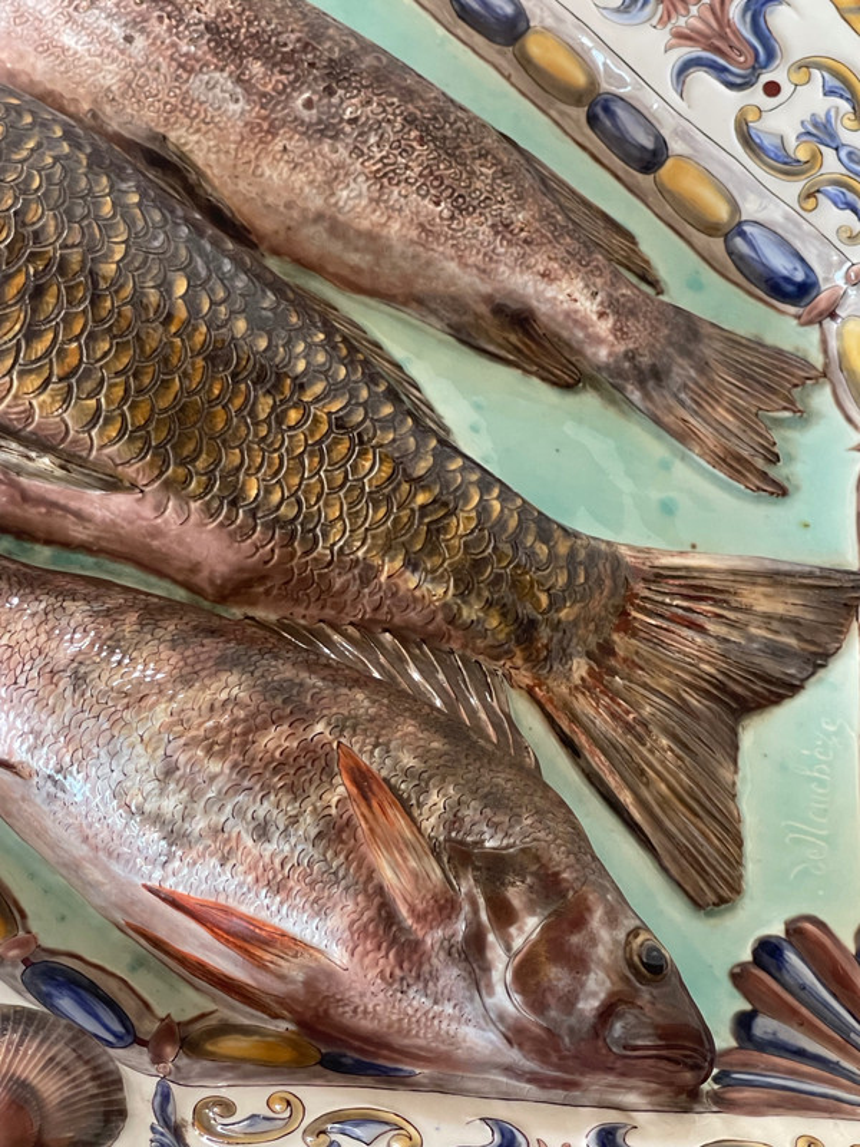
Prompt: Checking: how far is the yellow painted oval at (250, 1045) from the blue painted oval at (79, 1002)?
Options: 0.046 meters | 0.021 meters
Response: 0.046 meters

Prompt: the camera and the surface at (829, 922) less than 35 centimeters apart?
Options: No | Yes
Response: No

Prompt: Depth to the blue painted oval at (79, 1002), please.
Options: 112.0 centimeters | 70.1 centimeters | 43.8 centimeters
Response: 43.8 centimeters

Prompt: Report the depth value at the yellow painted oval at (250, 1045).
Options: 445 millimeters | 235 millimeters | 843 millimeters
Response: 445 millimeters

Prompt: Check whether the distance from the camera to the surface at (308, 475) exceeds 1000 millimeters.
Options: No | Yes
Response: No

